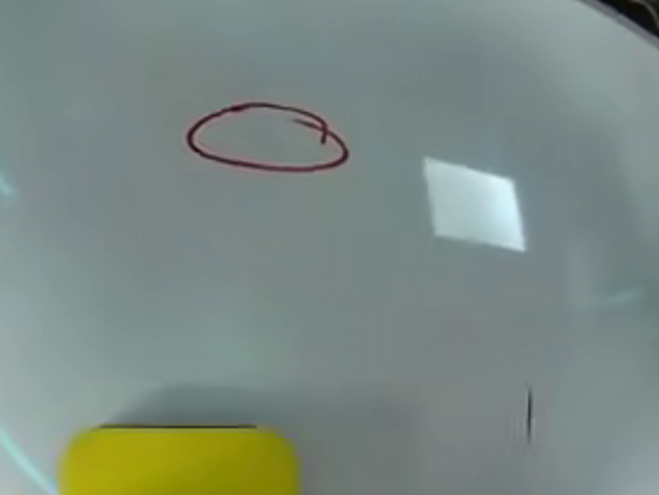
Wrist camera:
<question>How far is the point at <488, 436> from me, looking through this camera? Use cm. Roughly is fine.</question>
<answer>14</answer>
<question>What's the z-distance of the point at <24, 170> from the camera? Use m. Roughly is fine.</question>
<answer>0.13</answer>
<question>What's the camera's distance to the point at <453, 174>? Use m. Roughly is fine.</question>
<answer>0.17</answer>
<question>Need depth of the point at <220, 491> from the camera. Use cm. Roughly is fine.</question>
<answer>8</answer>
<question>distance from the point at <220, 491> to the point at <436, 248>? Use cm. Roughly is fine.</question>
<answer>10</answer>
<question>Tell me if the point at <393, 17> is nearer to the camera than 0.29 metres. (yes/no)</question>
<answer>Yes</answer>
